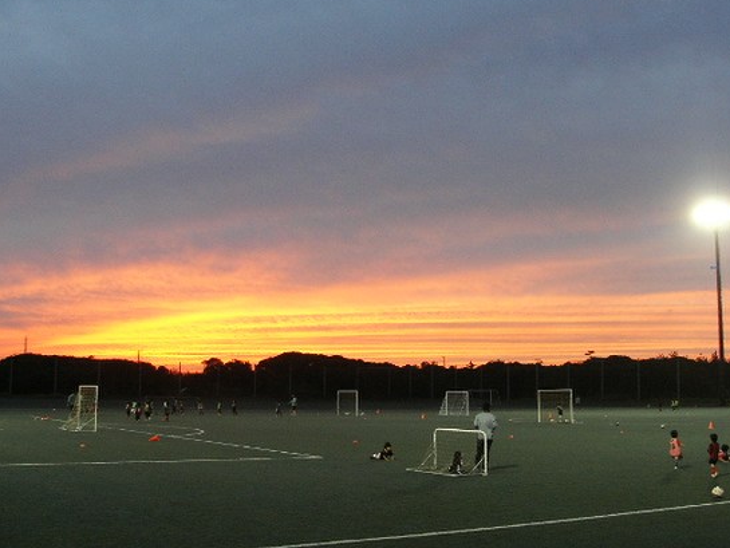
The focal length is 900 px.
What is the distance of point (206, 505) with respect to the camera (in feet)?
49.0

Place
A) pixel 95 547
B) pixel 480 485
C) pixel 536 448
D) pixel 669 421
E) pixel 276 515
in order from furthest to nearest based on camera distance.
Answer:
pixel 669 421, pixel 536 448, pixel 480 485, pixel 276 515, pixel 95 547

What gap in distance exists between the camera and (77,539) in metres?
11.6

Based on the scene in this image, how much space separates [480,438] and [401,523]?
8469 millimetres

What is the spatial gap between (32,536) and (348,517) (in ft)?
14.6

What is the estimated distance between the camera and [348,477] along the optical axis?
19550mm

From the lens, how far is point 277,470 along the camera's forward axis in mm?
21041

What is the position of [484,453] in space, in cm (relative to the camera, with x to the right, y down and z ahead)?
(275, 414, 2067)

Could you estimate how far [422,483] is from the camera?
18.5m

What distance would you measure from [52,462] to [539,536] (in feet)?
49.8

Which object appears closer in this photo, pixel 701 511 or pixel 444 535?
pixel 444 535

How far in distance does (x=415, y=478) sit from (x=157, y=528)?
7928 mm

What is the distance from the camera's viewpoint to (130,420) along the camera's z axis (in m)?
52.4

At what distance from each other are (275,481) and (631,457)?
37.5ft

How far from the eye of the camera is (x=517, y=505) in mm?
14929

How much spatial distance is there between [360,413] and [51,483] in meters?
50.2

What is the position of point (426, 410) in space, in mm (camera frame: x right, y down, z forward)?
(5215, 11562, 75901)

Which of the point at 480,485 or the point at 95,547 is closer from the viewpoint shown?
the point at 95,547

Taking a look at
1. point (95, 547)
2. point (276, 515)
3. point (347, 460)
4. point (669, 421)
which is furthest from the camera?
point (669, 421)

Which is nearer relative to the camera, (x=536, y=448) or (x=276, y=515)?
(x=276, y=515)

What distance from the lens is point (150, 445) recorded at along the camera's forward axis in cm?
2999

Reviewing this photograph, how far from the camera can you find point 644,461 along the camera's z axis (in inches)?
938

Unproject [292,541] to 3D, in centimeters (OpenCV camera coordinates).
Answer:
(-92, 340, 1144)
